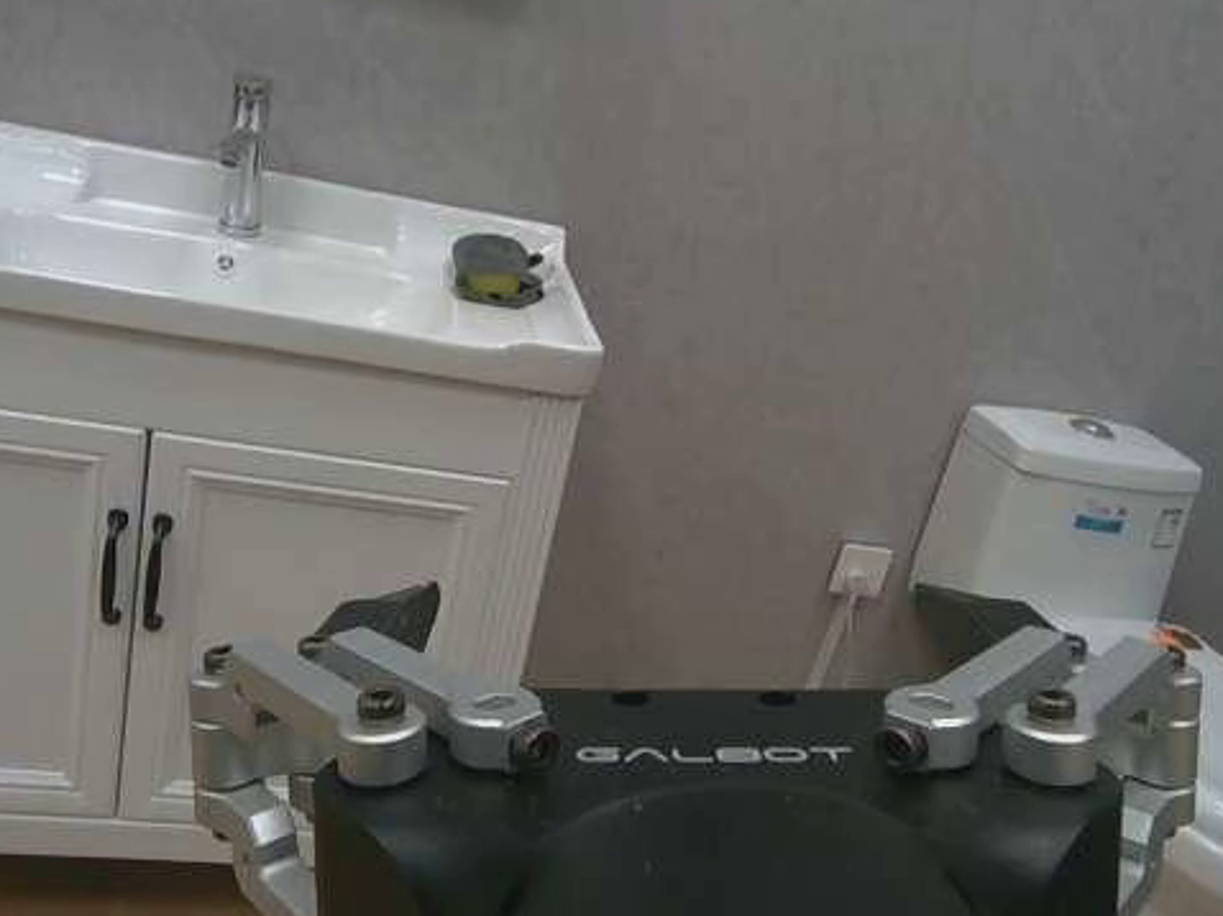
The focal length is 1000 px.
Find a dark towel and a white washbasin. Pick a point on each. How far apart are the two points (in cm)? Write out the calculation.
Dark towel: pixel (497, 267), depth ≈ 116.7 cm
White washbasin: pixel (55, 239), depth ≈ 112.6 cm
Gap in the image plane ≈ 49.9 cm
Depth gap = 116.7 - 112.6 = 4.1 cm
Total distance = √(gap in the image plane² + depth gap²) = √(49.9² + 4.1²) = 50.1 cm
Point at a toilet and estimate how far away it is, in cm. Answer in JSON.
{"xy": [1152, 594], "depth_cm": 147.7}
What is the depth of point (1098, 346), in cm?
154.0
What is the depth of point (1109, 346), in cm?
154.4
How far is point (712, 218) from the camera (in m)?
1.389
